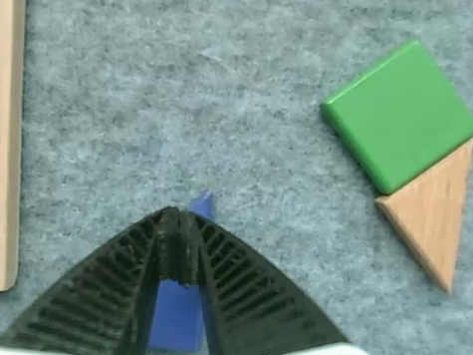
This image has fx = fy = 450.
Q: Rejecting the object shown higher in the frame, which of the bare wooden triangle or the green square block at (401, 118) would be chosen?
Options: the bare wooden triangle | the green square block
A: the bare wooden triangle
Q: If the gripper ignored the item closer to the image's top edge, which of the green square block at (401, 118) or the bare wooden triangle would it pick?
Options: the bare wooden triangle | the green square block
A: the bare wooden triangle
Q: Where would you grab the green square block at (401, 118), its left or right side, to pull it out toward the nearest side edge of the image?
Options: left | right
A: right
